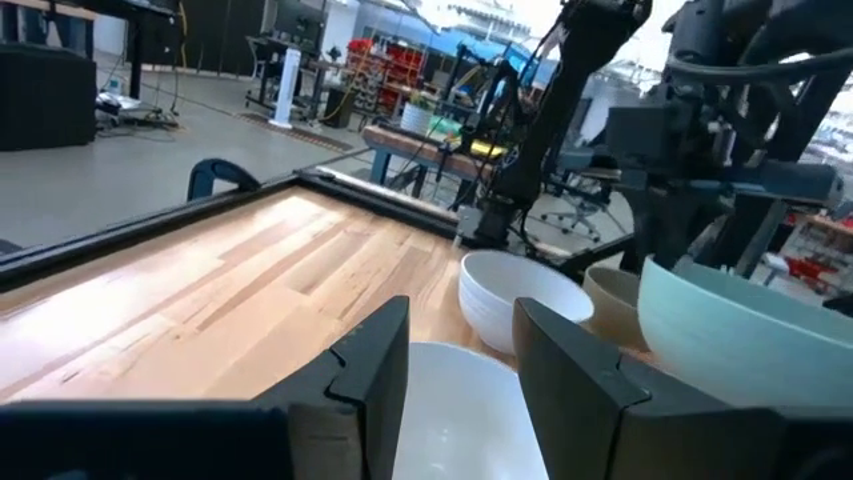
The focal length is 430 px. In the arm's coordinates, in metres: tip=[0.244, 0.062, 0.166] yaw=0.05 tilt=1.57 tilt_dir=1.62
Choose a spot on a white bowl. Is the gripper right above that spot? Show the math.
White bowl: at (453, 400)
Where the gripper would land: below the picture
Gap right in the picture ≈ 0.051 m
Gap up in the picture ≈ 0.157 m
Picture right, in the arm's axes = (cos(yaw), sin(yaw)) = (cos(0.05), sin(0.05)) = (0.999, 0.050)
Picture up, in the arm's axes = (-sin(yaw), cos(yaw)) = (-0.050, 0.999)
Move = gap right · picture right + gap up · picture up = 0.051 · (0.999, 0.050) + 0.157 · (-0.050, 0.999) = (0.043, 0.159) m
New position = tip + move = (0.244, 0.062) + (0.043, 0.159) = (0.287, 0.221) m
Length of the move = √(0.043² + 0.159²) = 0.165 m
Lined up (within 0.02 m)? 0.165 ≥ 0.02, so no
